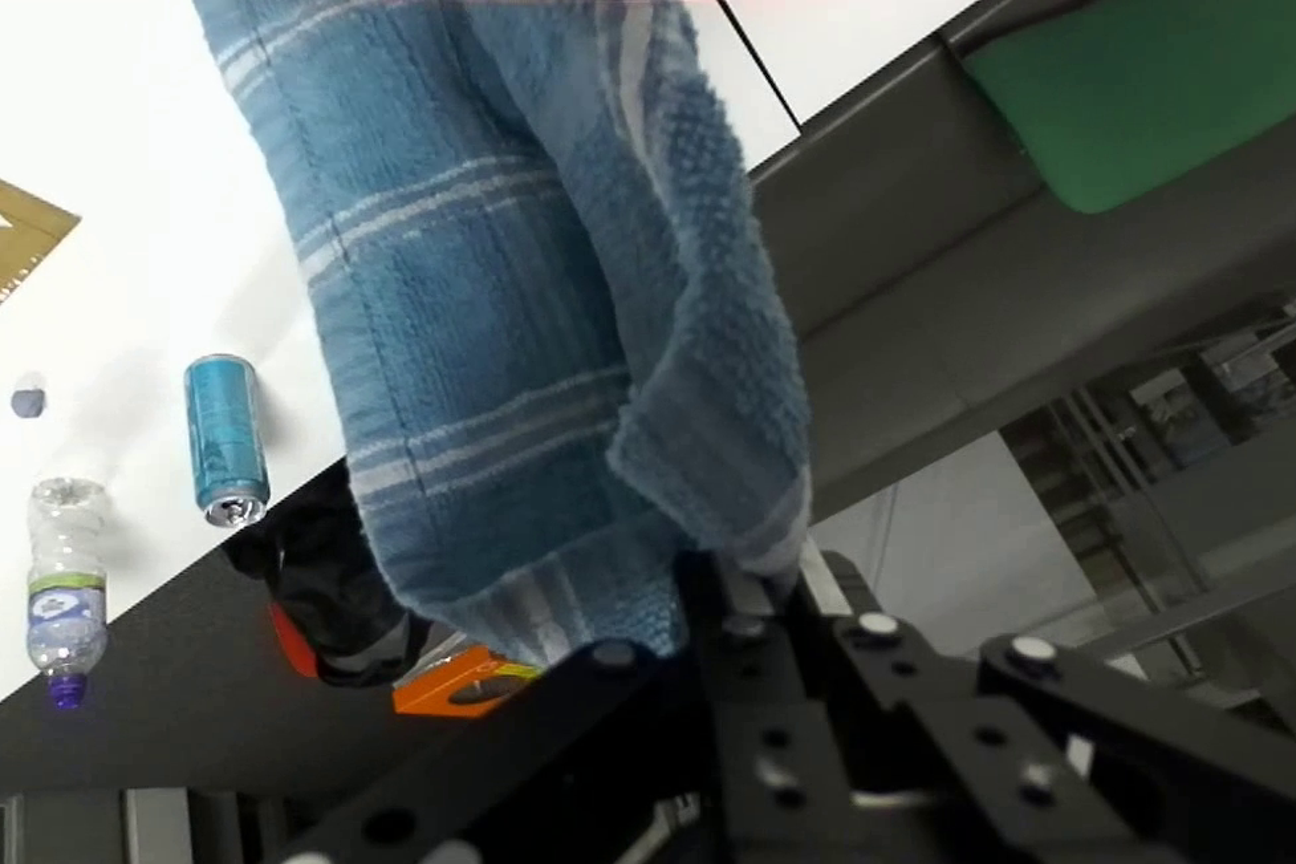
camera-to-plastic bottle distance (centimetres) = 99
longest side of the plastic bottle (centimetres) = 25
